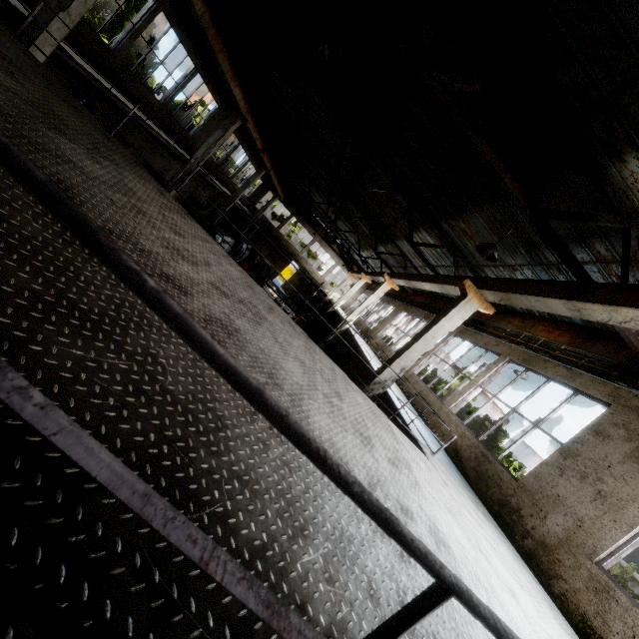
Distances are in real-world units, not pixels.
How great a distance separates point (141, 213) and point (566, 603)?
8164 mm

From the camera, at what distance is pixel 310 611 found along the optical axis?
1164 millimetres

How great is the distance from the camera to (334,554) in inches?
60.4

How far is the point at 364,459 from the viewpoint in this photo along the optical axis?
2.97m

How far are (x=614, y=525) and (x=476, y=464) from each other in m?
3.07

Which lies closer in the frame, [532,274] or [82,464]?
[82,464]

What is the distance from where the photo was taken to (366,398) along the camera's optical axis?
218 inches

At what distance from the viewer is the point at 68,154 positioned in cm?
275

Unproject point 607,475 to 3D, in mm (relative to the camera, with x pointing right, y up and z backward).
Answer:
(5388, -2923, -5977)

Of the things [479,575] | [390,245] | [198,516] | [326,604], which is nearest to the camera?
[198,516]

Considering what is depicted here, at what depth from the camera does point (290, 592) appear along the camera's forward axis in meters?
1.16

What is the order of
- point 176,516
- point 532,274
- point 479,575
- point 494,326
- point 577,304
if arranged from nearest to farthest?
point 176,516
point 479,575
point 577,304
point 532,274
point 494,326

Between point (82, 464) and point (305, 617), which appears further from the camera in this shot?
point (305, 617)

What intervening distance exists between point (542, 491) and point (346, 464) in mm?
6465

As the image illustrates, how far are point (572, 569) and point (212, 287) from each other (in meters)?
7.25

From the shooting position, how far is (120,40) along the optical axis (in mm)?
12484

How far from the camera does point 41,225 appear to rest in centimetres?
164

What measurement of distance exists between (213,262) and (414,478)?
370cm

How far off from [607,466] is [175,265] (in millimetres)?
8195

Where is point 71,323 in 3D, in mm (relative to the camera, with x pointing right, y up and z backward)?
(-1000, -18, -1287)

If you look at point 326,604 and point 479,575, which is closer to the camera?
point 326,604

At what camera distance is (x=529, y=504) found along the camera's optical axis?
6.59 meters

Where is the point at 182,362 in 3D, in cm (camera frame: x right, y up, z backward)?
(-74, -23, -172)
